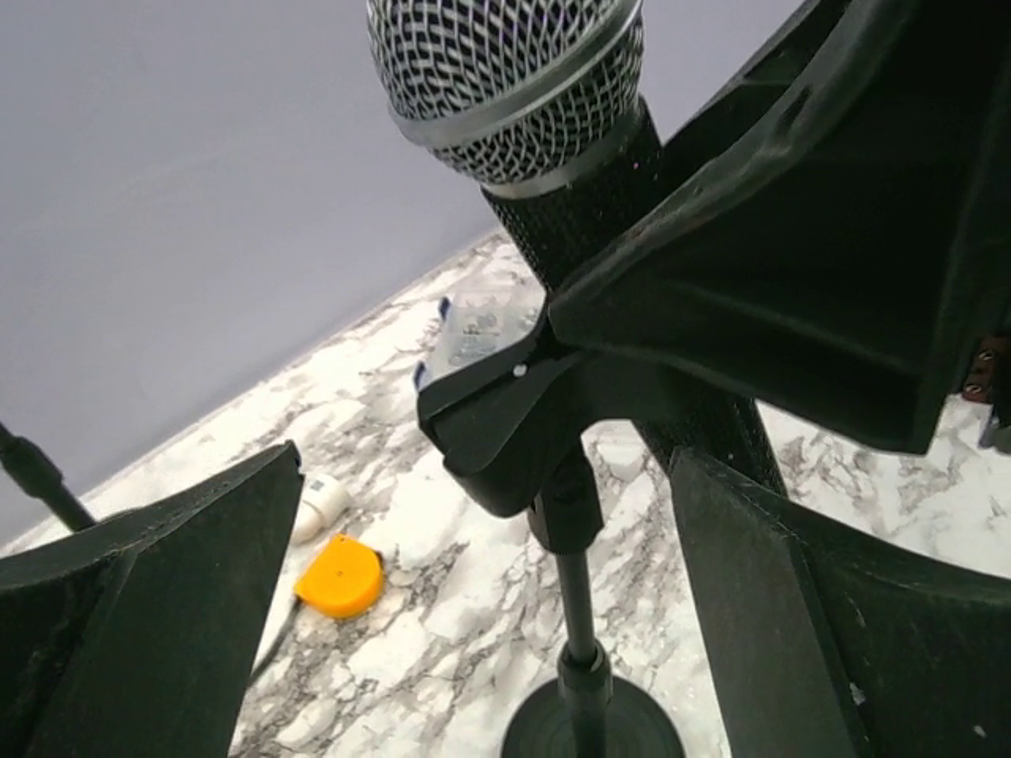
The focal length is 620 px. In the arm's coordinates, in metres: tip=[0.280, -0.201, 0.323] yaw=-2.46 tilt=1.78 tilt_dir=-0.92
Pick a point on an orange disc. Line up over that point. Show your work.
Orange disc: at (342, 583)
Going straight down, the gripper lands at: (485, 476)
Gap right in the image ~ -0.151 m
Gap up in the image ~ 0.163 m (measured parallel to the ground, though from here the point appears below the landing spot)
Image right, in the arm's axes = (cos(yaw), sin(yaw)) = (cos(-2.46), sin(-2.46)) = (-0.777, -0.630)
Image up, in the arm's axes = (-sin(yaw), cos(yaw)) = (0.630, -0.777)
Move = gap right * image right + gap up * image up = -0.151 * (-0.777, -0.630) + 0.163 * (0.630, -0.777) = (0.220, -0.032) m
Goal = tip + move = (0.280, -0.201) + (0.220, -0.032) = (0.500, -0.233) m
Distance to move = sqrt(0.220**2 + (-0.032)**2) = 0.222 m
Already lined up (within 0.02 m)? 0.222 >= 0.02, so no
